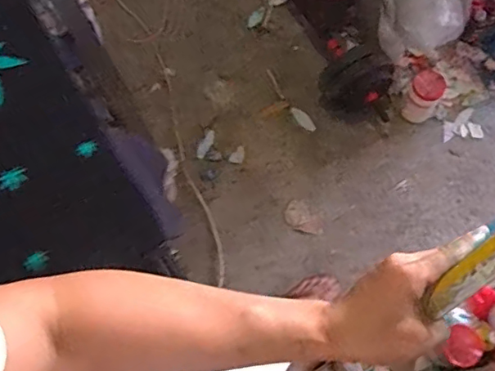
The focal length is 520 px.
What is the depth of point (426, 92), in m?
1.521
